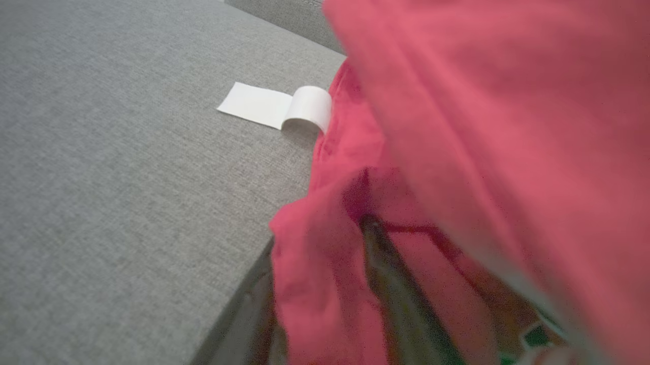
Could you check which is nearer to the camera, the point at (45, 241) or the label @ (268, 106)?
=> The point at (45, 241).
Estimate the camera's range to the point at (97, 260).
=> 8.0 cm.
Estimate the real-world distance between the label @ (268, 106) and the point at (97, 260).
=> 9.9 cm.
i need the depth for the point at (125, 286)
=> 7.8 cm.
